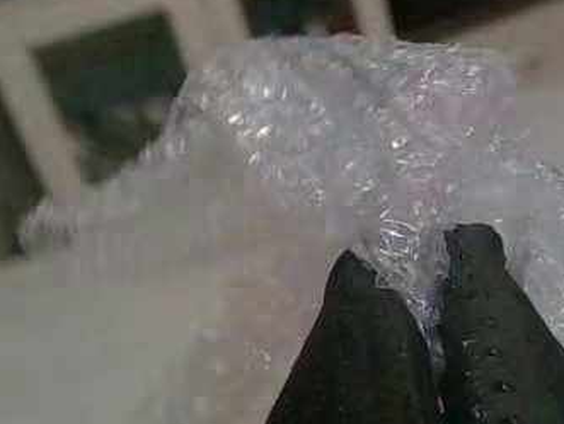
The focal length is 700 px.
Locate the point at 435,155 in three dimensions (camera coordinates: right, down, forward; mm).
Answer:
(25, -9, 110)

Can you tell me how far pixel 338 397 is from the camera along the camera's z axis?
65 mm

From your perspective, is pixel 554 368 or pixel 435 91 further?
pixel 435 91

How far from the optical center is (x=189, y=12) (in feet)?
3.533

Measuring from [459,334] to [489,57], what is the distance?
0.068 m

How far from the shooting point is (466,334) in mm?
69

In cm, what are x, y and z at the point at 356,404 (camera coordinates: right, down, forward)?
(0.7, 1.8, 6.4)

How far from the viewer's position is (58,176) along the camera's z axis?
106.0 centimetres

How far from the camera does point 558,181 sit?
0.365ft

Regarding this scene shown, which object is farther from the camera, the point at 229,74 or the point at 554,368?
the point at 229,74

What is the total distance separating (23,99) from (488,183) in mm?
1002

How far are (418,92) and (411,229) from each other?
1.17 inches

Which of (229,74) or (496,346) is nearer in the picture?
(496,346)

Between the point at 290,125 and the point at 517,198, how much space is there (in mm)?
39

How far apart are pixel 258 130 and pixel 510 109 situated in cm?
4.4

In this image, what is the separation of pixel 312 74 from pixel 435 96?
0.87 inches

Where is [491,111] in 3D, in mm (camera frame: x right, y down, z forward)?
(36, -17, 115)

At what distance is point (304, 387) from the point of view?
6.8 centimetres

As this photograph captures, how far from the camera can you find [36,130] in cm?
103.3

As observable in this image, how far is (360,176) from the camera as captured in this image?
0.109m

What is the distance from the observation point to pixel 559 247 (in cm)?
10.6
